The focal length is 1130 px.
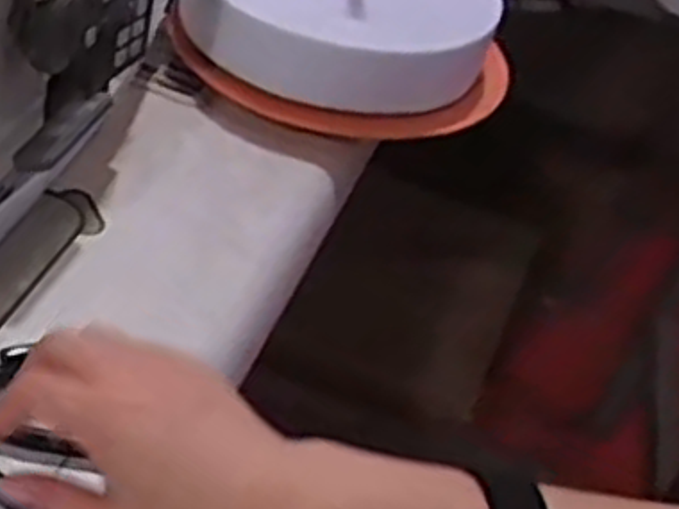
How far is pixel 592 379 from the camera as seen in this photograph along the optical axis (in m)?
1.72

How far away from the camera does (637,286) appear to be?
1.76 metres

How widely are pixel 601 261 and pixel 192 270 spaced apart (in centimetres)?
120.6

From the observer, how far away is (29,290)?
0.59 metres

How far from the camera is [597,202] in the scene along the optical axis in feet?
5.66

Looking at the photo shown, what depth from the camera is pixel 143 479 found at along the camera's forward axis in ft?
1.37

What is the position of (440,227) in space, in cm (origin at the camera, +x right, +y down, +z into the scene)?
(12.4, -3.3, 148.8)

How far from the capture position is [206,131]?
0.73 m

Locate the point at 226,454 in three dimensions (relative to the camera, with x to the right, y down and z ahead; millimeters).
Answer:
(-43, 76, 425)

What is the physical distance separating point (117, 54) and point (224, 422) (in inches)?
10.88

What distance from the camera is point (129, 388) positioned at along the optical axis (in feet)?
1.39

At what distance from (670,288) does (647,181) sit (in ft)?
0.52

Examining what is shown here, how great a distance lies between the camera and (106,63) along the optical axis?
62.4 cm

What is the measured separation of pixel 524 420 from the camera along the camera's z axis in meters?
1.73

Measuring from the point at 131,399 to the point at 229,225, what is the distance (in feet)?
0.85

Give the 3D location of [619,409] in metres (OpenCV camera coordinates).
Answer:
(0.405, 0.232, 1.751)
